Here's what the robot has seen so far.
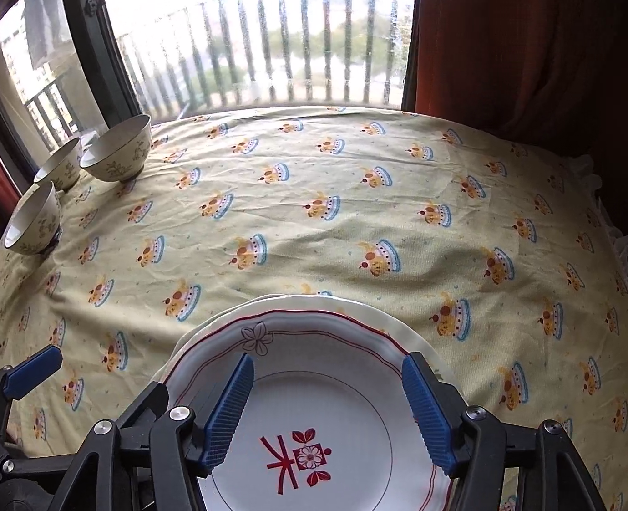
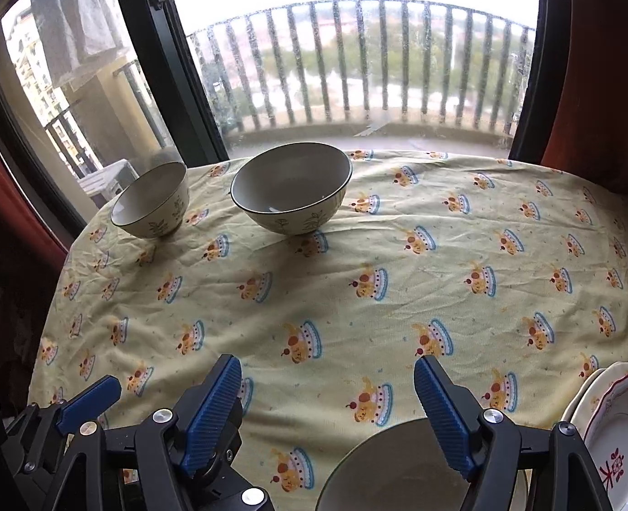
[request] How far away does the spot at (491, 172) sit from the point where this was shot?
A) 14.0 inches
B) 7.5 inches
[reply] A)
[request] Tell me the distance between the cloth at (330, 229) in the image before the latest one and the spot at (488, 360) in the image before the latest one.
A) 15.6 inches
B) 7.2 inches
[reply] B)
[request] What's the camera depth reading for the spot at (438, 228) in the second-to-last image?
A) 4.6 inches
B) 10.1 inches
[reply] B)
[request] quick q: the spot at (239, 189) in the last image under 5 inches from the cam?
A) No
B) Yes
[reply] A)
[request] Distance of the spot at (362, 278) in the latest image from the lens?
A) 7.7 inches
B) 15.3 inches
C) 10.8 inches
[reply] C)
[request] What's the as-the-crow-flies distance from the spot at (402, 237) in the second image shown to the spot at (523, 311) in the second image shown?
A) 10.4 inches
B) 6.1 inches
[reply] B)
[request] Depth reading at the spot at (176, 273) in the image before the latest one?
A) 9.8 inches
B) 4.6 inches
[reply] A)
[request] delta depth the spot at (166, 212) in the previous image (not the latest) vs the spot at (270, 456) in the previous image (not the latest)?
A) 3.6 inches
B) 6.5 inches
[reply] B)
